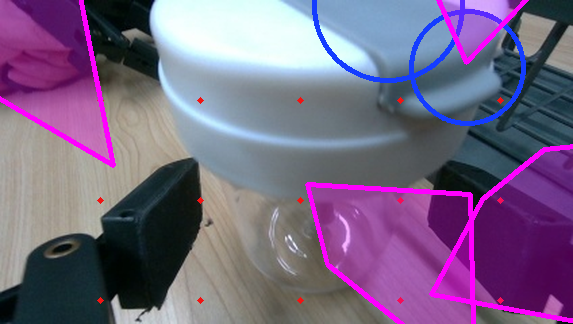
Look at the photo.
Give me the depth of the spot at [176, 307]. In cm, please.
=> 13.1
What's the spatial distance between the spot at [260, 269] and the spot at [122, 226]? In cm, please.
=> 8.9
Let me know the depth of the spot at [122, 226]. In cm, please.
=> 6.2
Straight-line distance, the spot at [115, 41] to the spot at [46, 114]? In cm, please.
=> 9.0
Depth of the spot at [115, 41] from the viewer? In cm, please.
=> 21.9
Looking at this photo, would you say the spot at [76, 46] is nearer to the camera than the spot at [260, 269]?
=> no
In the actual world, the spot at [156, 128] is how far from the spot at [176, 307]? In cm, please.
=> 13.4
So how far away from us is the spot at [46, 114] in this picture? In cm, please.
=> 24.1
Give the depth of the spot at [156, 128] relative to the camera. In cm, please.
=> 21.9
